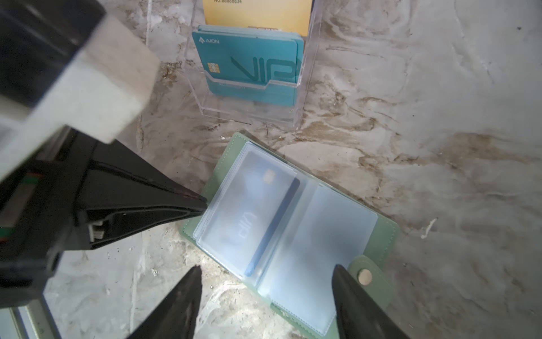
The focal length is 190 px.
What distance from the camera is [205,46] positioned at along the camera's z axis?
0.522 ft

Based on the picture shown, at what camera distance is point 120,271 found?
186mm

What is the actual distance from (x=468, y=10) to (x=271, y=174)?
227 mm

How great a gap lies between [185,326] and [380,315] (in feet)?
0.24

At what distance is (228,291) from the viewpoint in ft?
0.54

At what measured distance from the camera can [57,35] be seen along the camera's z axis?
0.155ft

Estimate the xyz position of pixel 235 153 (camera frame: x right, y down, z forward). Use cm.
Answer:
(-2.9, -1.2, 17.8)

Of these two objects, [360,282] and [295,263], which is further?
[295,263]

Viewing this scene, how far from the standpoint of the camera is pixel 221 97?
0.657 ft

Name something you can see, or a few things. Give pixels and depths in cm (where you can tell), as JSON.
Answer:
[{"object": "clear tiered plastic stand", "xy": [254, 111]}, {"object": "tan-gold card", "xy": [258, 12], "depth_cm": 15.1}, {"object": "mint-green card holder", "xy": [384, 234], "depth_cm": 14.5}, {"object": "pale VIP credit card", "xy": [244, 211], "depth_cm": 16.4}]

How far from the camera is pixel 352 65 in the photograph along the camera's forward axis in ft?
0.60

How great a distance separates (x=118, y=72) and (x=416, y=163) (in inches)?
7.78

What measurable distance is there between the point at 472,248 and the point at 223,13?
258 millimetres

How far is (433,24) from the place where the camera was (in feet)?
0.58

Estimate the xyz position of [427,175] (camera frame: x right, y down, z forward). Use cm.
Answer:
(13.1, 0.6, 15.4)

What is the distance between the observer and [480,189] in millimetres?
146

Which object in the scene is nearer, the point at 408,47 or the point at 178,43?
the point at 408,47

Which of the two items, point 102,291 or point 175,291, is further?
point 102,291
